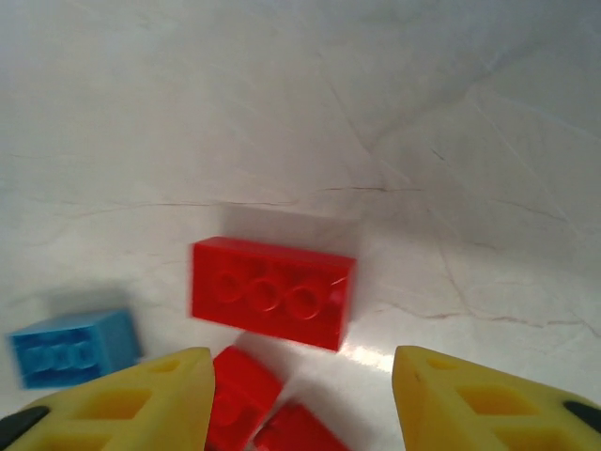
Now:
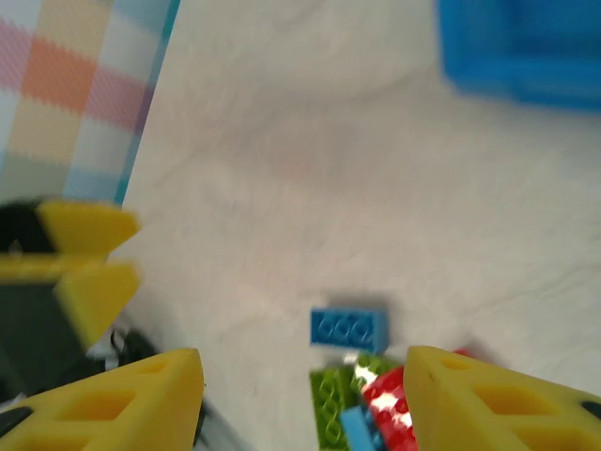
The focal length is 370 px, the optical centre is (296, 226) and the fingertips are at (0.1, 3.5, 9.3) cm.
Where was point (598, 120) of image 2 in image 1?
out of view
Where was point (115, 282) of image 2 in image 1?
out of view
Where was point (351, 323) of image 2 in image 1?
[73, 344]
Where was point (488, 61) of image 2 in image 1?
out of view
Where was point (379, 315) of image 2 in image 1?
[112, 320]
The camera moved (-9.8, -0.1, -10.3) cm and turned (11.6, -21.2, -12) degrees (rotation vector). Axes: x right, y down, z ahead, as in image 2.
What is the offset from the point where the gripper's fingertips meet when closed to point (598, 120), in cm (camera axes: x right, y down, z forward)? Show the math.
Same point in image 1: out of view, so can't triangulate
Estimated depth ≈ 22.8 cm
Right of the camera ≈ 18.9 cm
Down from the camera ≈ -6.6 cm
Offset = (right, down, depth) - fingertips = (18.9, -6.6, 22.8) - (0.1, 3.5, 9.3) = (18.8, -10.1, 13.5) cm
If I closed now, would that point be between the fingertips? no
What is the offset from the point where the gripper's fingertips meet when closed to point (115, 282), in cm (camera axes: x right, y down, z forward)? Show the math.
Same point in image 1: out of view, so can't triangulate
Estimated depth ≈ 17.5 cm
Right of the camera = (x - centre x) · depth / focal length = (115 - 296) · 17.5 / 370 = -8.6 cm
Down from the camera = (y - centre y) · depth / focal length = (282 - 226) · 17.5 / 370 = 2.6 cm
Offset = (right, down, depth) - fingertips = (-8.6, 2.6, 17.5) - (0.1, 3.5, 9.3) = (-8.7, -0.9, 8.2) cm
If I closed now, would that point be between the fingertips? no
